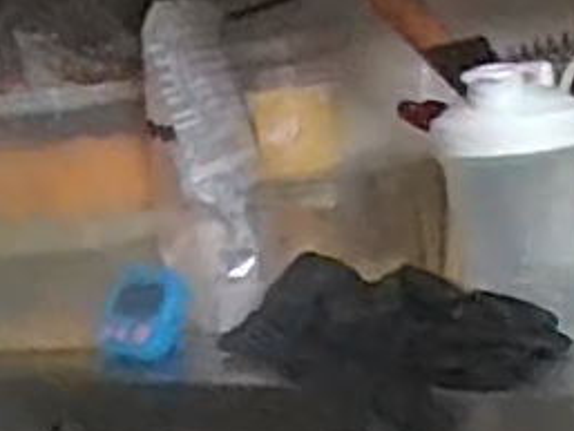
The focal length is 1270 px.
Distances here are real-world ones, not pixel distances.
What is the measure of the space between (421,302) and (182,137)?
0.640 ft

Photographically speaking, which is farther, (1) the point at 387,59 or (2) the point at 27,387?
(2) the point at 27,387

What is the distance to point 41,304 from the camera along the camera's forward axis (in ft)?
3.14

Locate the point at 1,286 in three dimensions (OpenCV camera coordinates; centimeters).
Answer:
(-21.0, 5.3, 94.9)

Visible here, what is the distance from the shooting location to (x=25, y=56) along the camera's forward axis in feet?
2.86

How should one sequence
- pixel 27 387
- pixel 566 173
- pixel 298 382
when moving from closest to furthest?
pixel 566 173 → pixel 298 382 → pixel 27 387

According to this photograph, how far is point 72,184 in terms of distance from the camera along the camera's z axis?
0.91 metres

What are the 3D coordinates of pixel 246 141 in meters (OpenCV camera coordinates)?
(-0.029, -0.053, 0.918)

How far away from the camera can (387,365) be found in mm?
839

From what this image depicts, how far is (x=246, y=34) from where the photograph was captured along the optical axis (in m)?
0.97

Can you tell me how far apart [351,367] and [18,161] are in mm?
278

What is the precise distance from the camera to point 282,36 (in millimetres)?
978

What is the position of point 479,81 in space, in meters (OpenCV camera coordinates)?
(0.109, -0.076, 0.720)

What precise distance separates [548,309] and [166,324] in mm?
245

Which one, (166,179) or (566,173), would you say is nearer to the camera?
(566,173)

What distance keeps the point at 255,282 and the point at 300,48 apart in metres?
0.20

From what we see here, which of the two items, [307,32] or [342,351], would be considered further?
[307,32]

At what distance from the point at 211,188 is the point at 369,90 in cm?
18.4

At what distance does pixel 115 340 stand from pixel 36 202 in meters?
0.14

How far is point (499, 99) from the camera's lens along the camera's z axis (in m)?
0.72

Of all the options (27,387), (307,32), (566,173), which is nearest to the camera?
(566,173)

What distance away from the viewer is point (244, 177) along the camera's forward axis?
2.956 ft

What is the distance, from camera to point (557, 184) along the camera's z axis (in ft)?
2.45
